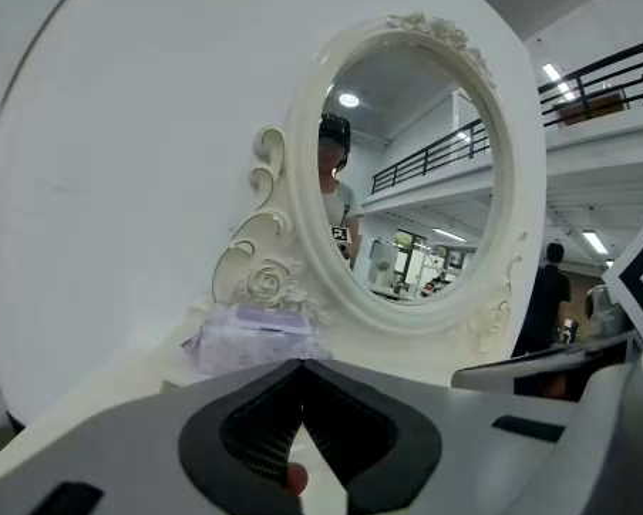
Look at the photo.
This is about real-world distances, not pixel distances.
Going straight from point x=204, y=333 to point x=487, y=336 covers 565 mm.
In this photo, of point x=487, y=336 and point x=436, y=390, the one closer to the camera is point x=436, y=390.
The camera sees point x=204, y=333 at a depth of 193 mm.
Along the camera's viewing axis, point x=320, y=342 is 235 mm out.
Checking point x=256, y=376 against point x=195, y=134, the farther from the camera turns out to be point x=195, y=134.
Measured from the camera, point x=295, y=285 is 328 mm away.
Measured point to point, point x=256, y=376 and point x=295, y=285 are 241 mm apart.
